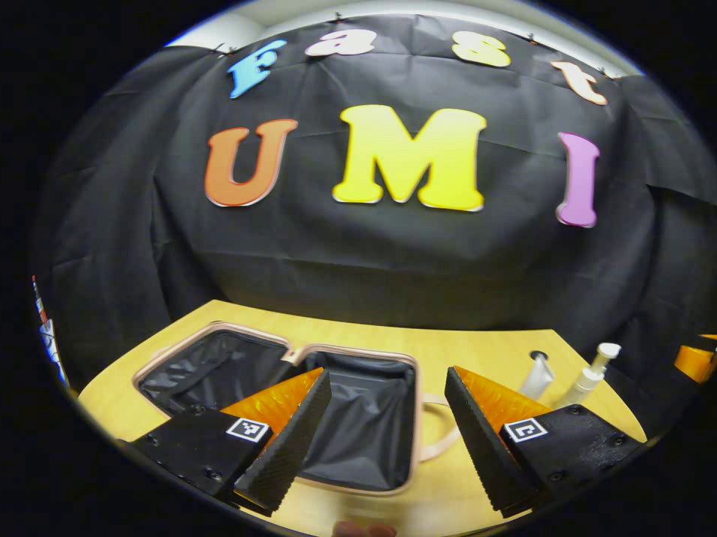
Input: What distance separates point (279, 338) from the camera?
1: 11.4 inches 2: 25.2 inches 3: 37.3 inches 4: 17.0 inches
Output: 4: 17.0 inches
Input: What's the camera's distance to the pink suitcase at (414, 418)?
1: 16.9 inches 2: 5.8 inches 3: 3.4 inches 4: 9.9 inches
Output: 4: 9.9 inches
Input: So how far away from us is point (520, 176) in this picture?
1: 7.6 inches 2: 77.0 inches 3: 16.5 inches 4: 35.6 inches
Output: 3: 16.5 inches
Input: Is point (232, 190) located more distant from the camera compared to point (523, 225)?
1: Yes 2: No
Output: 1: Yes
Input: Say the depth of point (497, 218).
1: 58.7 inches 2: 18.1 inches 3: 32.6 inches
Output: 2: 18.1 inches
